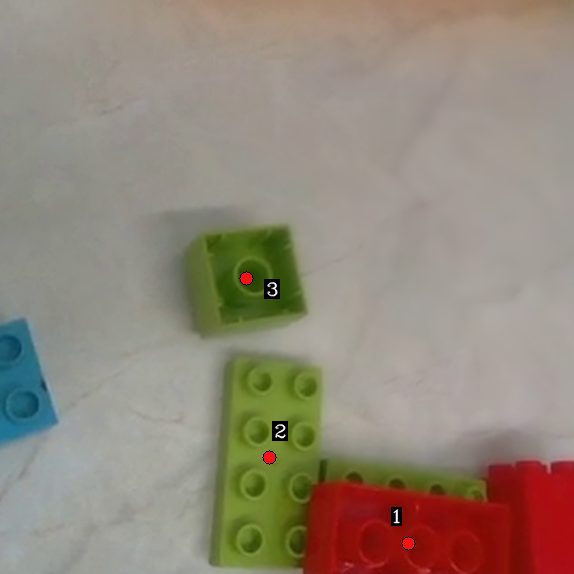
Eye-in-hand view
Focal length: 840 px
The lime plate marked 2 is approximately 3.3cm in width.
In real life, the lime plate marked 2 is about 6.4cm long.
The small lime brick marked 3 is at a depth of 27.9cm.
